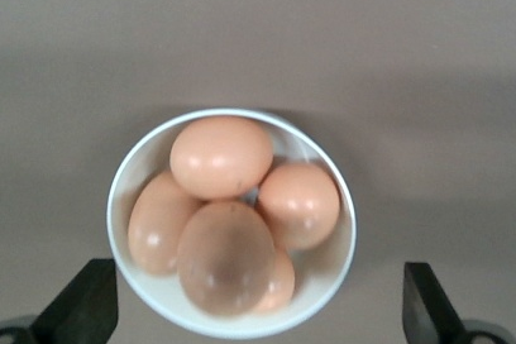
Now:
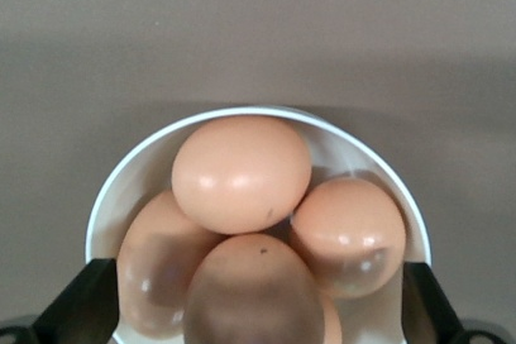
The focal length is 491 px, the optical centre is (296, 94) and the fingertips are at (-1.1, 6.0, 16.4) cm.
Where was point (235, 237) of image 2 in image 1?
[214, 202]
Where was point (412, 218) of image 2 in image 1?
[344, 192]
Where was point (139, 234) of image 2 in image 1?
[146, 201]
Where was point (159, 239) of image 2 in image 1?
[161, 204]
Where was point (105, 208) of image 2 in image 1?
[122, 181]
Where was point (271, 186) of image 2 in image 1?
[241, 166]
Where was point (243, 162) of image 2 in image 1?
[221, 149]
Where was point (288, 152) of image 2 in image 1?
[256, 143]
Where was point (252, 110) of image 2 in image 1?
[230, 112]
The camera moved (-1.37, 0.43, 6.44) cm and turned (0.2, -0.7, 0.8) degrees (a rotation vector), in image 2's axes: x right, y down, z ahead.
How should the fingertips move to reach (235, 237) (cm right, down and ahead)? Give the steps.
In image 1: (214, 202)
Lens distortion: small
Corrected for the turn = (214, 202) rotated by (-0.2, 0.7, -0.8) degrees = (222, 205)
Parallax in y = 205 - 237 = -32 px
Pixels from centre = 205 - 94 = 111 px
Depth = (focal length * move down - pixels from centre * move ahead) / parallax = (491 * 0.43 - 111 * 6.44) / (-32) = (211.13 - 714.84) / (-32) = -503.71 / (-32) = 15.7 cm
Right of the camera = (x - centre x) * depth / focal length = (235 - 296) * 15.7 / 491 = -2.0 cm
Down from the camera = (y - centre y) * depth / focal length = (237 - 94) * 15.7 / 491 = 4.6 cm
From the fingertips = (right, down, depth) - fingertips = (-2.0, 4.6, 15.7) - (-1.1, 6.0, 16.4) = (-0.9, -1.4, -0.7) cm
Between the fingers? maybe
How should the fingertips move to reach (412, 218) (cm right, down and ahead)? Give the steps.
In image 1: (344, 192)
Lens distortion: small
Corrected for the turn = (344, 192) rotated by (-0.2, 0.7, -0.8) degrees = (351, 193)
Parallax in x = 351 - 412 = -61 px
Pixels from centre = 351 - 296 = 55 px
Depth = (focal length * move right - pixels from centre * move ahead) / parallax = (491 * (-1.37) - 55 * 6.44) / (-61) = (-672.67 - 354.2) / (-61) = -1026.87 / (-61) = 16.8 cm
Right of the camera = (x - centre x) * depth / focal length = (412 - 296) * 16.8 / 491 = 4.0 cm
Down from the camera = (y - centre y) * depth / focal length = (218 - 94) * 16.8 / 491 = 4.2 cm
From the fingertips = (right, down, depth) - fingertips = (4.0, 4.2, 16.8) - (-1.1, 6.0, 16.4) = (5.1, -1.8, 0.4) cm
Between the fingers? no
